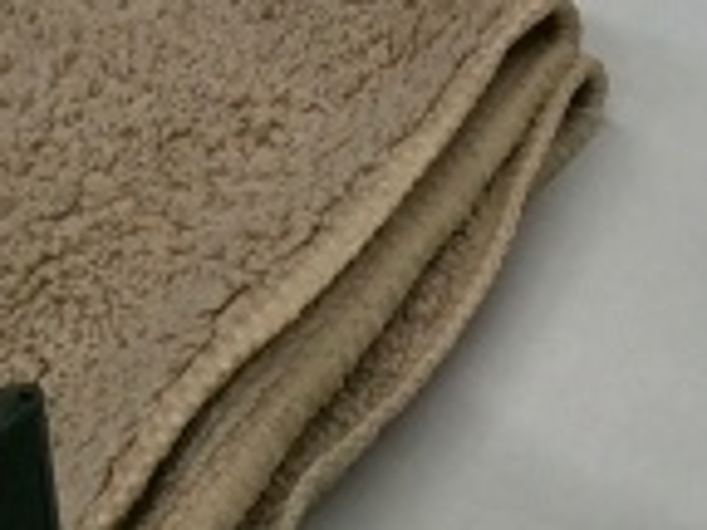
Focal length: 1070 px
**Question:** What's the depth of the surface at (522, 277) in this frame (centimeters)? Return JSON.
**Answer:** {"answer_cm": 16.4}

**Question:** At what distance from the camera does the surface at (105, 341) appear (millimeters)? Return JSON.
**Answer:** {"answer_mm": 158}

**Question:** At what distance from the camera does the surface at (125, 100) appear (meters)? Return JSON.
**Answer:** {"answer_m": 0.189}

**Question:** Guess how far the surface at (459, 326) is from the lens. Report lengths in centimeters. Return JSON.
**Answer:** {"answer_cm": 15.3}

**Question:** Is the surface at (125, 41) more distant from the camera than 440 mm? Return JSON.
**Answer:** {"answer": false}

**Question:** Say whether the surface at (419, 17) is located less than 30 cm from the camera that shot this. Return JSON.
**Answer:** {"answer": true}

